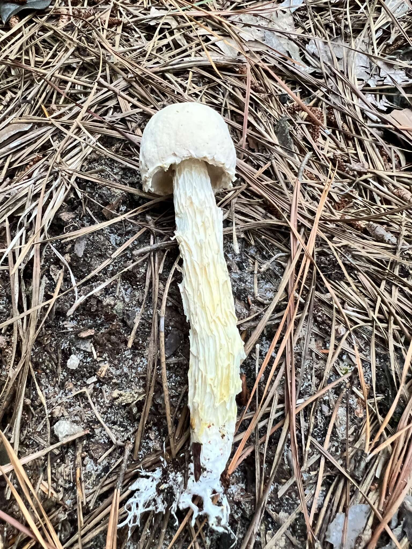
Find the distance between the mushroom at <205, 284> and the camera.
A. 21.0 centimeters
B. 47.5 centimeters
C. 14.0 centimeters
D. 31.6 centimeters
C. 14.0 centimeters
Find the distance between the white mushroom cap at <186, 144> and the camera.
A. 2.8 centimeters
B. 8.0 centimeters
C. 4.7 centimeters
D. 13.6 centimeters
D. 13.6 centimeters
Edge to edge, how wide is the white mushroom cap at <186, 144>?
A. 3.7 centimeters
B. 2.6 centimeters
A. 3.7 centimeters
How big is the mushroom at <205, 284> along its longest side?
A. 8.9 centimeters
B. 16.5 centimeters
B. 16.5 centimeters
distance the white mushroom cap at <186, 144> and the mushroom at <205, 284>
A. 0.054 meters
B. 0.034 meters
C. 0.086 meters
A. 0.054 meters
